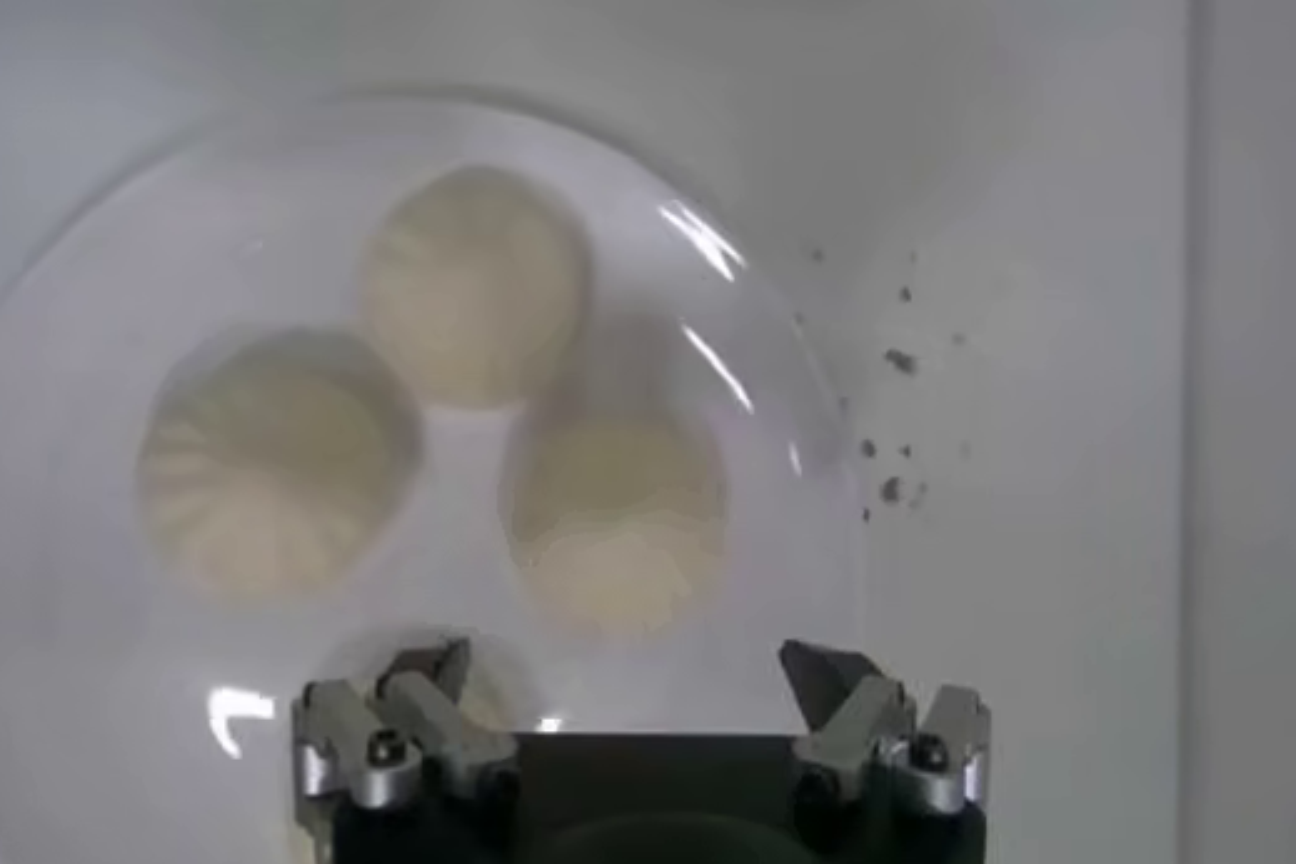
need width of the steamed baozi located at (x=470, y=283)
In inches, please.

Approximately 3.2 in

I want to know how far the steamed baozi located at (x=470, y=283) is from the camera. In inches, please.

Approximately 12.0 in

